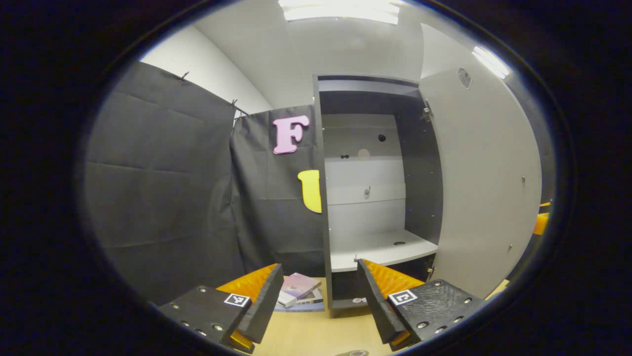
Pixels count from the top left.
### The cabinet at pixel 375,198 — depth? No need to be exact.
I'd say 67 centimetres.

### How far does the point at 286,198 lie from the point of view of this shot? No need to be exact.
105 centimetres, roughly.

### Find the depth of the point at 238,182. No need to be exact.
Depth: 106 centimetres.

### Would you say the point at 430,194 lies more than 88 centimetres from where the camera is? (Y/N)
N

